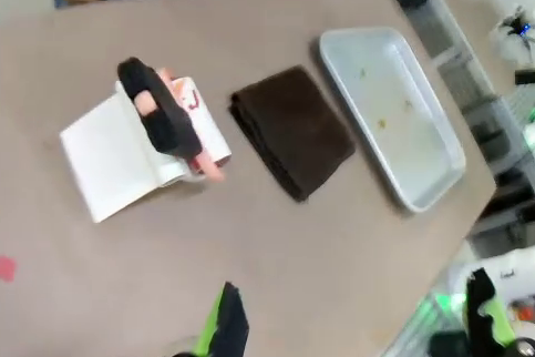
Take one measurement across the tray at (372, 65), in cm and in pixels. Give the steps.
Real span ≈ 36.7 cm
Edges: (352, 29), (443, 193)
Span in pixels = sqrt((443 - 352)^2 + (193 - 29)^2) = 188 px
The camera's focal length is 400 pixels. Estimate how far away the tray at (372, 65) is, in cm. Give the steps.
Distance = focal length * real span / span in pixels = 400 * 36.7 / 188 = 78.1 cm
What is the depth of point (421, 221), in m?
0.706
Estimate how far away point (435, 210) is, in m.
0.751
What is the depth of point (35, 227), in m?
0.314
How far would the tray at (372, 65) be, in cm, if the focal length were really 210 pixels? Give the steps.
Distance = focal length * real span / span in pixels = 210 * 36.7 / 188 = 41.0 cm
